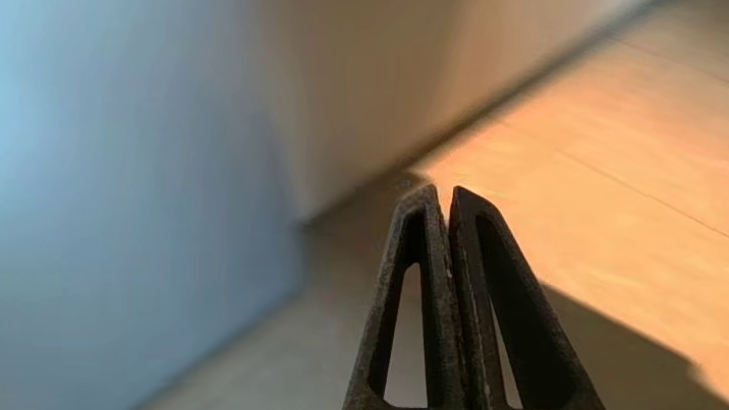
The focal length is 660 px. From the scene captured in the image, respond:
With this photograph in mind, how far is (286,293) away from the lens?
134.6 centimetres

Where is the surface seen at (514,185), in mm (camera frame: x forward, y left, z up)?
(1587, -364, 47)

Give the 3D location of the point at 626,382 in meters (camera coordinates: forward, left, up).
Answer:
(1.185, -0.484, -0.327)

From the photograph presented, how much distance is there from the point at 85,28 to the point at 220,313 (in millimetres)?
594

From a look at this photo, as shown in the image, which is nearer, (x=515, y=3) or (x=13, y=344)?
(x=13, y=344)

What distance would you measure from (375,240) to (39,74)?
31.73 inches

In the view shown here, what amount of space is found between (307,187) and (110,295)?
18.85 inches

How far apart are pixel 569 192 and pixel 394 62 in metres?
0.538

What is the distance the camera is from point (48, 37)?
2.543ft

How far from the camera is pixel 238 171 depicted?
1.091 metres

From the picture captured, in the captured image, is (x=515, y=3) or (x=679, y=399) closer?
(x=679, y=399)

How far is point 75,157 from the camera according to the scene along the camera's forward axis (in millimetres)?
871

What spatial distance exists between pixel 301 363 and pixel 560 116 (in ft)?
3.242

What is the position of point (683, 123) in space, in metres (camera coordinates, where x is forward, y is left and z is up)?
(1.722, -0.848, 0.217)

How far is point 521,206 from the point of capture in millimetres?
1534

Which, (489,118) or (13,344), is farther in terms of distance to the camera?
(489,118)

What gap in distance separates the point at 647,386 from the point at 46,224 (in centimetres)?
102.8

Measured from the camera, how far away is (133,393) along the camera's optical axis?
1.161 meters

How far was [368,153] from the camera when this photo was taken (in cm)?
145.5

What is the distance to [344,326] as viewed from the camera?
1315 mm

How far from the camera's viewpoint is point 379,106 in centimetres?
140.9
